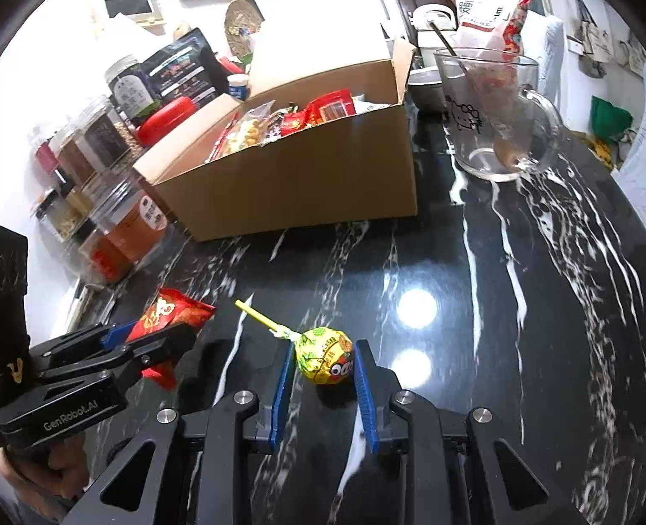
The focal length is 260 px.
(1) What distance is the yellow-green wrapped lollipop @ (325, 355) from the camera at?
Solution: 10.2 cm
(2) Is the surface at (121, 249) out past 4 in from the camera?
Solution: yes
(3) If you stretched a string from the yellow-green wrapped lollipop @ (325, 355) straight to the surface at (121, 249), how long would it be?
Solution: 32.6 cm
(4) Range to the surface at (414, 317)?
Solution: 14.0 cm
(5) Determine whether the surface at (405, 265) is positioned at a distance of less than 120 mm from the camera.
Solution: no
